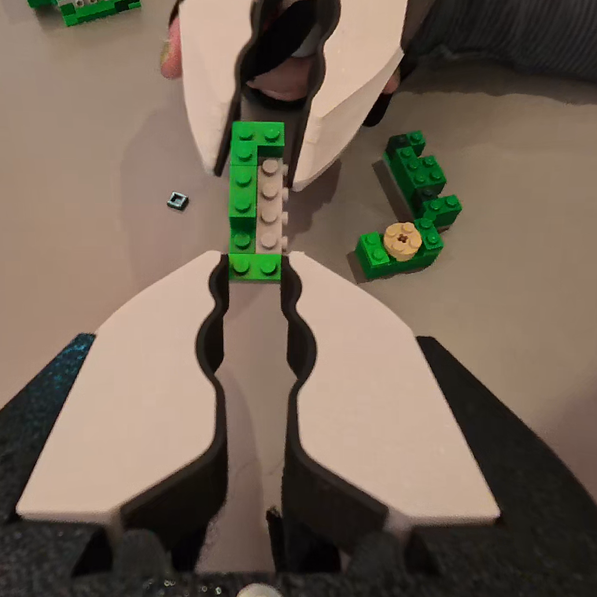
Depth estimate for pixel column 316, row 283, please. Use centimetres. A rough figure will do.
Somewhere near 11 cm.
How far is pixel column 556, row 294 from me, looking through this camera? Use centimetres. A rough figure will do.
22 cm.
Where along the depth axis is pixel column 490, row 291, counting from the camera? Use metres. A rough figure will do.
Roughly 0.22 m from the viewpoint.
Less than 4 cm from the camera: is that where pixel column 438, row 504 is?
No.
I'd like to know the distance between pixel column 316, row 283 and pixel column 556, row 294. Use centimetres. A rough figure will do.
Somewhere around 16 cm.
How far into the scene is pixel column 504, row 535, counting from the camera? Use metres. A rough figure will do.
Roughly 0.06 m.
